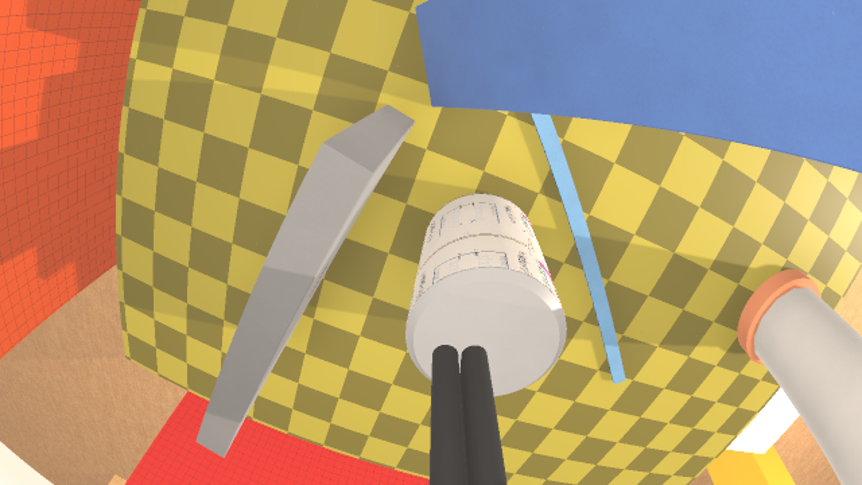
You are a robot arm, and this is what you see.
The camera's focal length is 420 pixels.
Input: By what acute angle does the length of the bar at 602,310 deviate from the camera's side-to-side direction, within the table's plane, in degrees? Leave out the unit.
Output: 66
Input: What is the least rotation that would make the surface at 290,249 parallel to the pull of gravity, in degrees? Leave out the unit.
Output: 90
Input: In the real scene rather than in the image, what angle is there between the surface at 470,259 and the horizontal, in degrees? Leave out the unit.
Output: 90
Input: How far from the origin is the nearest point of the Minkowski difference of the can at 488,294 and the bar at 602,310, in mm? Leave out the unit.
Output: 24
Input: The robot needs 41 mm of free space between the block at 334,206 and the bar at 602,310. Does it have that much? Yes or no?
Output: yes
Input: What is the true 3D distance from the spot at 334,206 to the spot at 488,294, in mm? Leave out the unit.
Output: 73
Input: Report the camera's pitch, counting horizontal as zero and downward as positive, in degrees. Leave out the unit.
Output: 66
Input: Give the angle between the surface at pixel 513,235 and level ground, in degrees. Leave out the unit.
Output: 90
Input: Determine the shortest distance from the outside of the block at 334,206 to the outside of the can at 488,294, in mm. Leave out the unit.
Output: 42
